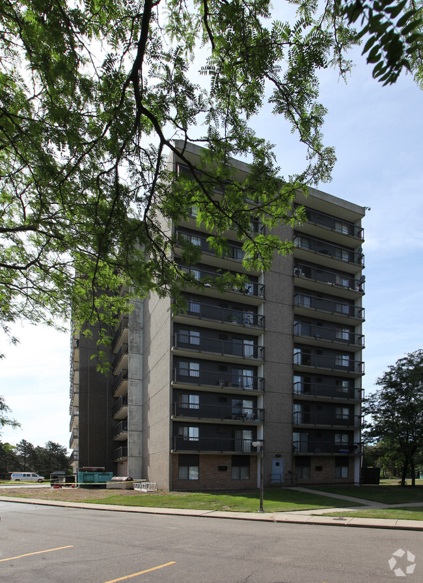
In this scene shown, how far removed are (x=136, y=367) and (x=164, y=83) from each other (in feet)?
109

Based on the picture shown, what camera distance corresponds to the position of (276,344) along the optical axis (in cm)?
3422

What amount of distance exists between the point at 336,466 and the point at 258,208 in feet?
110

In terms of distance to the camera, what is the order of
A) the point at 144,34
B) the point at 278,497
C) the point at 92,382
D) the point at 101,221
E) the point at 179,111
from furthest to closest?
the point at 92,382 > the point at 278,497 > the point at 101,221 > the point at 179,111 > the point at 144,34

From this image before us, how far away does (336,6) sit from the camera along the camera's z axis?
5355 millimetres

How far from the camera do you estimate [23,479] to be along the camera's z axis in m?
71.5

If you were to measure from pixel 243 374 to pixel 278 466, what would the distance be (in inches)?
269

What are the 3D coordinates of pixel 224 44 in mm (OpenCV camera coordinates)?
(187, -3472, 6539)

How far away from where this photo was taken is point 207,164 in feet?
26.3

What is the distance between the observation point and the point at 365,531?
532 inches

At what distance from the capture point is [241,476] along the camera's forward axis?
3172 centimetres

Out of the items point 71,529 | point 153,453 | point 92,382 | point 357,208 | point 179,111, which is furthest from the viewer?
point 92,382

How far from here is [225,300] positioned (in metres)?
34.1

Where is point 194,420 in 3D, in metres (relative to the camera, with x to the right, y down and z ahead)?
(-1.11, 8.28, 29.92)

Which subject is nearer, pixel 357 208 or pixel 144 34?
pixel 144 34

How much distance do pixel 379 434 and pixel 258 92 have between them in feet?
117

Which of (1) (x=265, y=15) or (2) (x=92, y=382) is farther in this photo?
(2) (x=92, y=382)

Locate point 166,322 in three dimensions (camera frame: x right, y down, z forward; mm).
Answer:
(-3054, 2109, 31453)

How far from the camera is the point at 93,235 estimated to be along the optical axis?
862cm

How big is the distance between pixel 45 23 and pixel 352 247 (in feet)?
126

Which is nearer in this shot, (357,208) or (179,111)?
(179,111)

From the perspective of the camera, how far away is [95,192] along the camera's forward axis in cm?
866

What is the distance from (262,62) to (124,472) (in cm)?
4077
